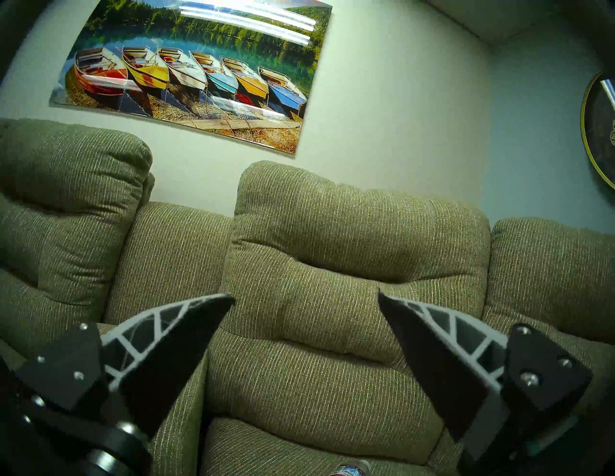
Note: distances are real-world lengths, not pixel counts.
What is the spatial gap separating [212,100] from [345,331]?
991 millimetres

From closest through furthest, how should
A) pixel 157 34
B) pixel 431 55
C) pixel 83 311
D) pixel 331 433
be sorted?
pixel 331 433
pixel 83 311
pixel 157 34
pixel 431 55

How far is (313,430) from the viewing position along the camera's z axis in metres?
0.45

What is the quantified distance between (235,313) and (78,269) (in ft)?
1.31

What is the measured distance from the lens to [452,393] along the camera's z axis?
0.06m

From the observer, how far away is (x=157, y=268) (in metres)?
0.61

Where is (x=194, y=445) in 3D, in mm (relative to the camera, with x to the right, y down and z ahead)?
(-191, 368, 332)

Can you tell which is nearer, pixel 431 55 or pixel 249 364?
pixel 249 364

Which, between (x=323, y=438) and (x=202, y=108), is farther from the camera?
(x=202, y=108)

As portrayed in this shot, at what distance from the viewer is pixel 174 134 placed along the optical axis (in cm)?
89.5

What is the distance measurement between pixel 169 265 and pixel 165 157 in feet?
1.70

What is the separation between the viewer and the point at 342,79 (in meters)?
1.03

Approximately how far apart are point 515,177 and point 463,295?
103.9cm

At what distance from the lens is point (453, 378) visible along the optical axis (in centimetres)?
6.2

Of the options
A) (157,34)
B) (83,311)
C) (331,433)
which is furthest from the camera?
(157,34)

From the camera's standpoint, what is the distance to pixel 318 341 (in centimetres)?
53.7

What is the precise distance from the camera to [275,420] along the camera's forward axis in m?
0.47

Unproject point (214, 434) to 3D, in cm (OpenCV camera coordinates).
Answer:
(-19.8, 44.5, 44.2)

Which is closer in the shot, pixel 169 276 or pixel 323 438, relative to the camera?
pixel 323 438

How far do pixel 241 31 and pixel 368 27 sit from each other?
0.65 m

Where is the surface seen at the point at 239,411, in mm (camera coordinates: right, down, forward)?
(-151, 419, 498)

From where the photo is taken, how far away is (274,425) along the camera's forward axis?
18.44 inches

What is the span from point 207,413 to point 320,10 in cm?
164.3
